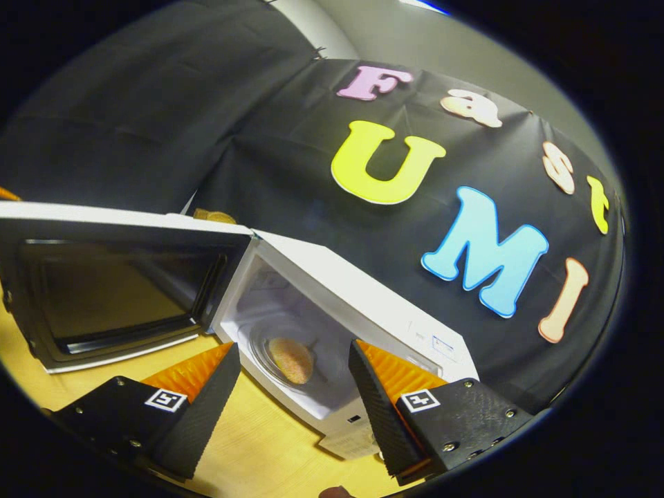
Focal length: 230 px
[INFO] measured depth of the microwave at (x=336, y=290): 0.262 meters
[INFO] measured depth of the food at (x=290, y=360): 0.326 meters
[INFO] measured depth of the surface at (x=168, y=184): 0.735 meters
[INFO] measured depth of the surface at (x=272, y=211): 0.771 meters
[INFO] measured depth of the surface at (x=267, y=156): 0.785 meters
[INFO] measured depth of the surface at (x=326, y=119): 0.764 meters
[INFO] the surface at (x=162, y=175) distance from lens: 0.726 meters
[INFO] the surface at (x=456, y=283) depth from viewpoint: 0.529 meters
